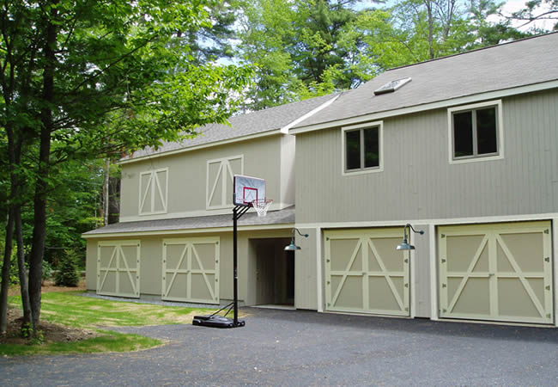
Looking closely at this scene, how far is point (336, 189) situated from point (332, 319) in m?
3.17

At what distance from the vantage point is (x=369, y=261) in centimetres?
1248

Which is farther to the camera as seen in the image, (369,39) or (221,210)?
(369,39)

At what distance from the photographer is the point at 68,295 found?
771 inches

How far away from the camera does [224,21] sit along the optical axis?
31.0 m

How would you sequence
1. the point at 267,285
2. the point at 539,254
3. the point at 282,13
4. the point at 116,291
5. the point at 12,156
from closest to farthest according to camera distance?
the point at 12,156 < the point at 539,254 < the point at 267,285 < the point at 116,291 < the point at 282,13

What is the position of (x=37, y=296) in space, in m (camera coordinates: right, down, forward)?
(-4.12, 1.75, 8.98)

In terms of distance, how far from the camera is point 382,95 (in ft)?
45.6

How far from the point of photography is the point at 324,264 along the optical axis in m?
13.2

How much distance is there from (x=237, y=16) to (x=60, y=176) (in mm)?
25391

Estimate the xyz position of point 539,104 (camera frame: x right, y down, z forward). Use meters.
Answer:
(5.08, -1.73, 10.27)

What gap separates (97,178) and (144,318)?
1610 cm

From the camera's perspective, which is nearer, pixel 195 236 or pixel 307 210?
pixel 307 210

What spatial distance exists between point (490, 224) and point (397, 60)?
18011mm

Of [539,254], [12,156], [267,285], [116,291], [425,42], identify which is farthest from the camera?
[425,42]

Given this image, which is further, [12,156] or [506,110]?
[506,110]

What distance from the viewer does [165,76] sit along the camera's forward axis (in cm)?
902

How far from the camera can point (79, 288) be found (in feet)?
75.2

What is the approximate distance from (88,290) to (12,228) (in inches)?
507

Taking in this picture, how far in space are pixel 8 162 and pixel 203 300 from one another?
8780 mm

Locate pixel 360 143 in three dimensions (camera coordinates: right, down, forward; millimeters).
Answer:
(1987, -1217, 12766)

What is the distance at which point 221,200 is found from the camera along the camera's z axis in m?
17.1

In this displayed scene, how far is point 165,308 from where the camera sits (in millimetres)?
14953
